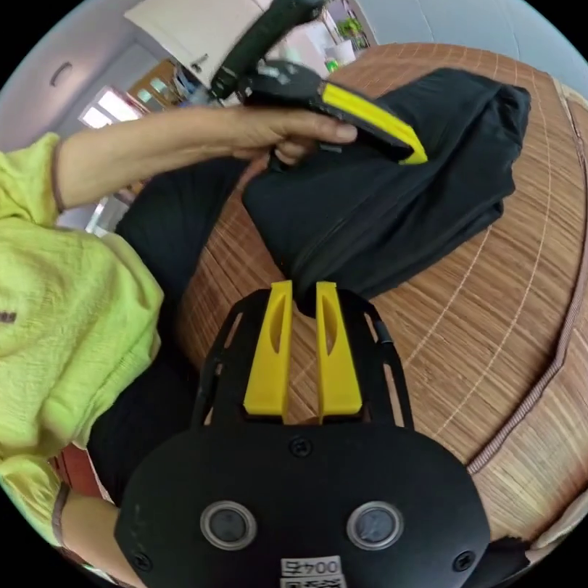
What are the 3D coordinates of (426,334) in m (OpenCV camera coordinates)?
(0.130, 0.040, 0.171)

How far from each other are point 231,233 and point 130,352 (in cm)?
29.7

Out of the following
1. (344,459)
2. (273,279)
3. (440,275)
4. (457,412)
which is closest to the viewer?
(344,459)

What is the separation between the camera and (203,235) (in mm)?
464

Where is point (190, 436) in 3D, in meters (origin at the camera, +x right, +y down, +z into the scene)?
(-0.031, 0.041, 0.046)

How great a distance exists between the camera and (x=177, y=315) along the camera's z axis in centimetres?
43.5

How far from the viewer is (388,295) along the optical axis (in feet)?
0.665

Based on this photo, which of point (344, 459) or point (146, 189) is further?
point (146, 189)

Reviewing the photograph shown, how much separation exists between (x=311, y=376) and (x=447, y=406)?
147 mm

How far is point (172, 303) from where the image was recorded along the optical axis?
0.440 meters

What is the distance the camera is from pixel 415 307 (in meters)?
0.185

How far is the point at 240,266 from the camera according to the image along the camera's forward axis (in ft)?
1.132

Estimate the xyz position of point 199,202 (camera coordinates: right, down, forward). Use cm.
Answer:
(-24.5, -23.3, 46.1)

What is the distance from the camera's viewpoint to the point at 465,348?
0.477 ft

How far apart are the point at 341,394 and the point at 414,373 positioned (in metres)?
0.148

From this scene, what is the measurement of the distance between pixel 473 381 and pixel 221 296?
378 millimetres

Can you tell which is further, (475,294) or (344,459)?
(475,294)

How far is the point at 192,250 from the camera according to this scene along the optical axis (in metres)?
0.455

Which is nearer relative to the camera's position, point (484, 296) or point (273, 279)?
point (484, 296)

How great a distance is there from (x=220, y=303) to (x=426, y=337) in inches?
12.45

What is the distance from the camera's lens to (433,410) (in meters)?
0.142

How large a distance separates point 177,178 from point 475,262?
0.620 metres

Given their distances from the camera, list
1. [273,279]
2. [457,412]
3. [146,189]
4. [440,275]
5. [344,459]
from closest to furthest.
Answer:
1. [344,459]
2. [457,412]
3. [440,275]
4. [273,279]
5. [146,189]
